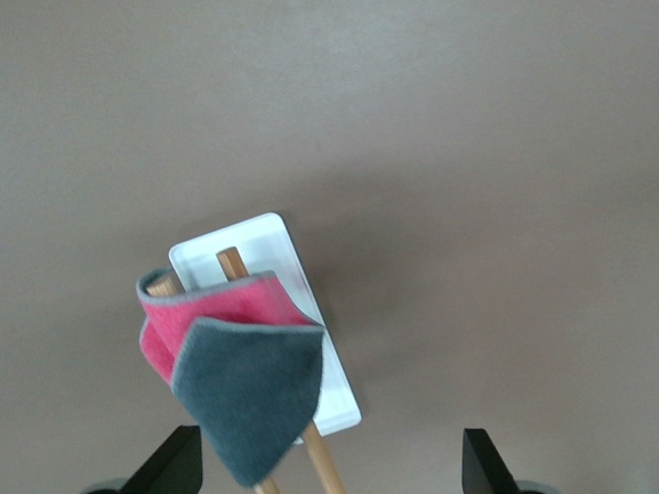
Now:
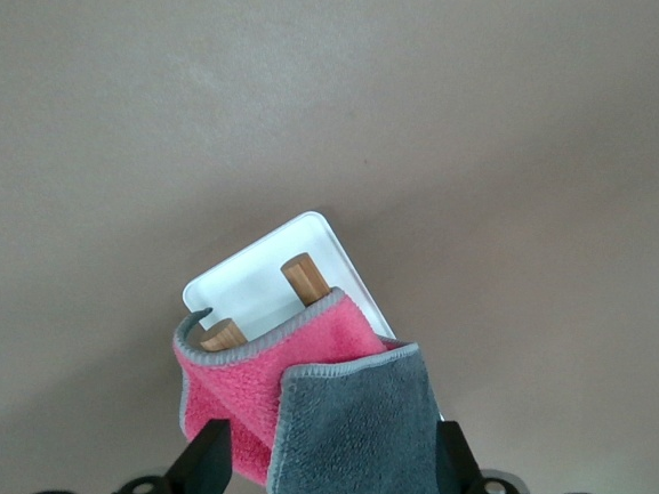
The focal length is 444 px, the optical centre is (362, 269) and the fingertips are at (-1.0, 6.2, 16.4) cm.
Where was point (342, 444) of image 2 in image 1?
[223, 375]
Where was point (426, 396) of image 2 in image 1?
[308, 365]
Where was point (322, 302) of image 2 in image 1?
[237, 282]
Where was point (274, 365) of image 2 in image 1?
[189, 313]
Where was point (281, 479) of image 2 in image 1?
[178, 385]
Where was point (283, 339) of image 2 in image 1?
[199, 298]
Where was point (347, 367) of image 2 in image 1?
[240, 328]
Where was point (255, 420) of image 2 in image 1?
[171, 345]
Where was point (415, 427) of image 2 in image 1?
[288, 382]
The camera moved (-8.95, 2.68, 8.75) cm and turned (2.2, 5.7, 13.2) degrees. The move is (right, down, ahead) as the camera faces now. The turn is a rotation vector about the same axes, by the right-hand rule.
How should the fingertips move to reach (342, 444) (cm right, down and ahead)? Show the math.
Same point in image 1: (223, 375)
Lens distortion: small
Corrected for the turn = (223, 375) rotated by (-2.2, -5.7, -13.2) degrees = (203, 433)
Parallax in x = 203 − 342 = -139 px
Pixels from centre = 203 − 362 = -159 px
Depth = (focal length × move right − pixels from centre × move ahead) / parallax = (444 × (-8.95) − (-159) × 8.75) / (-139) = (-3973.8 − (-1391.25)) / (-139) = -2582.55 / (-139) = 18.6 cm
Right of the camera = (x − centre x) × depth / focal length = (342 − 362) × 18.6 / 444 = -0.8 cm
Down from the camera = (y − centre y) × depth / focal length = (444 − 269) × 18.6 / 444 = 7.3 cm
From the fingertips = (right, down, depth) − fingertips = (-0.8, 7.3, 18.6) − (-1.0, 6.2, 16.4) = (0.2, 1.1, 2.2) cm
Is that point where the fingertips would close? no
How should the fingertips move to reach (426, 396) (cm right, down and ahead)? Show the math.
Same point in image 1: (308, 365)
Lens distortion: small
Corrected for the turn = (308, 365) rotated by (-2.2, -5.7, -13.2) degrees = (288, 400)
Parallax in x = 288 − 426 = -138 px
Pixels from centre = 288 − 362 = -74 px
Depth = (focal length × move right − pixels from centre × move ahead) / parallax = (444 × (-8.95) − (-74) × 8.75) / (-138) = (-3973.8 − (-647.5)) / (-138) = -3326.3 / (-138) = 24.1 cm
Right of the camera = (x − centre x) × depth / focal length = (426 − 362) × 24.1 / 444 = 3.5 cm
Down from the camera = (y − centre y) × depth / focal length = (396 − 269) × 24.1 / 444 = 6.9 cm
From the fingertips = (right, down, depth) − fingertips = (3.5, 6.9, 24.1) − (-1.0, 6.2, 16.4) = (4.5, 0.7, 7.7) cm
Is that point where the fingertips would close? no
